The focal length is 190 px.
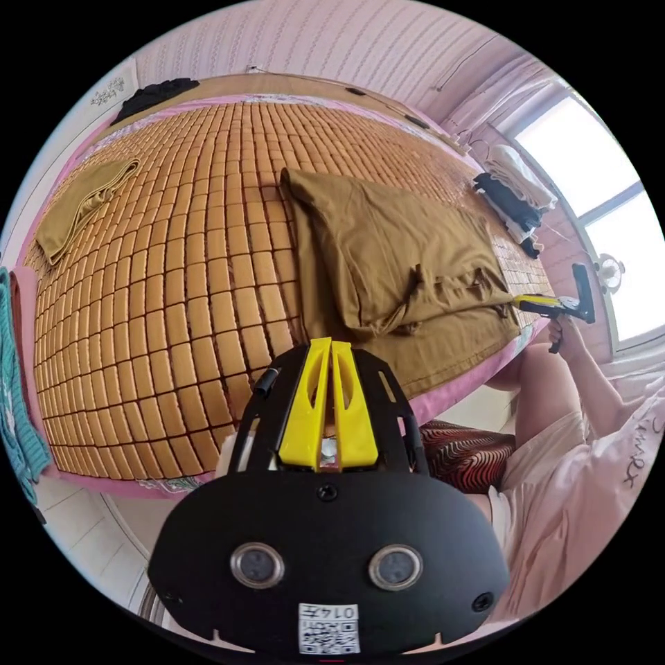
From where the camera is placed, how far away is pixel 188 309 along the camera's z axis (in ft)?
0.59

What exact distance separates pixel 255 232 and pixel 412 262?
0.794 ft

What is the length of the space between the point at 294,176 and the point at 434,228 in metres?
0.29

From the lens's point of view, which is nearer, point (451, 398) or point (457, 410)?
point (451, 398)

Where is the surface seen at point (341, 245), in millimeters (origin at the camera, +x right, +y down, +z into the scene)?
(8, -127, 250)

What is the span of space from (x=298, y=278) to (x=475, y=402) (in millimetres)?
1422

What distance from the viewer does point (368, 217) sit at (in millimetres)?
283

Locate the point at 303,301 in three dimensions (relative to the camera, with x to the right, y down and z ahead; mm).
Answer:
(-37, -43, 224)

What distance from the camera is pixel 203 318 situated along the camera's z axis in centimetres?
18.5

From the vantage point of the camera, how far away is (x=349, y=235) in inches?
10.40

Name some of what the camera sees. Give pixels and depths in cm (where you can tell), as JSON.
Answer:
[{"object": "bamboo mat", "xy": [194, 278], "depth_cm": 18.8}, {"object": "black cloth", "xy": [155, 93]}, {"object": "brown long sleeve", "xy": [401, 256], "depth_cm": 28.7}]

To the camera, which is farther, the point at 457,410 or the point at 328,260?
the point at 457,410

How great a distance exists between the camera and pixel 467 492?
276mm

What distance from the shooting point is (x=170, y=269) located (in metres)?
0.18

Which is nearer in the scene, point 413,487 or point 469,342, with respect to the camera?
point 413,487

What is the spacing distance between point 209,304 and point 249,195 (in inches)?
7.11

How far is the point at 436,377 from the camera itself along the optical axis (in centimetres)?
26.6

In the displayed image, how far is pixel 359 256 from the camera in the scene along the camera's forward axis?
0.850ft
